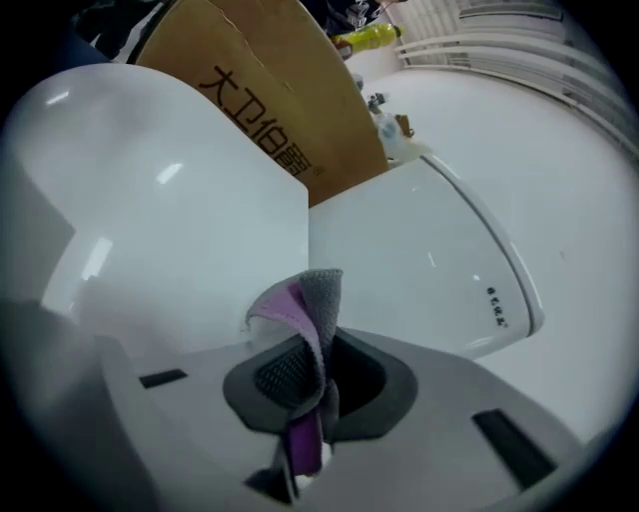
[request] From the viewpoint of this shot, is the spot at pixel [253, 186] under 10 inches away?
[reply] yes
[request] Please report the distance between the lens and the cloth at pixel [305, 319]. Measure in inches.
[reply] 3.8 inches
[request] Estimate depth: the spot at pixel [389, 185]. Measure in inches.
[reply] 10.2 inches
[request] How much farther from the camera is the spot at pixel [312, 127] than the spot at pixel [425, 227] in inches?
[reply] 4.1 inches
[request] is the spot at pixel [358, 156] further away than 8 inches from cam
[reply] yes
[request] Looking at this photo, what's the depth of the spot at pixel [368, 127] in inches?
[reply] 11.3 inches
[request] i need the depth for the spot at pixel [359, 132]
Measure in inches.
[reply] 11.8 inches
